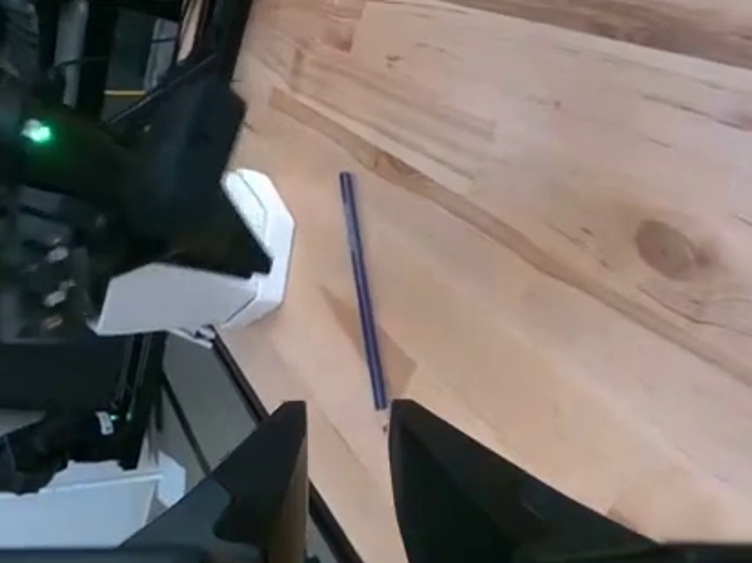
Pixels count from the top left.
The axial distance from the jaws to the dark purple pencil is 31.9 centimetres.
